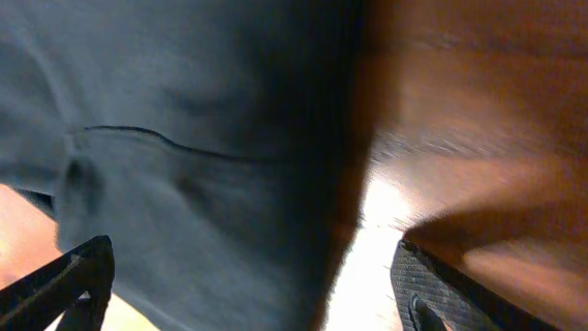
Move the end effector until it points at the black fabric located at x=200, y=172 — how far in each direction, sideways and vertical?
To line the gripper up with the black fabric located at x=200, y=172, it should move 1.9 cm left and 1.2 cm up.
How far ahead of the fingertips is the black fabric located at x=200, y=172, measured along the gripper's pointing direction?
Along the tool axis, the black fabric located at x=200, y=172 sits beyond the tool tip by 3.3 cm.
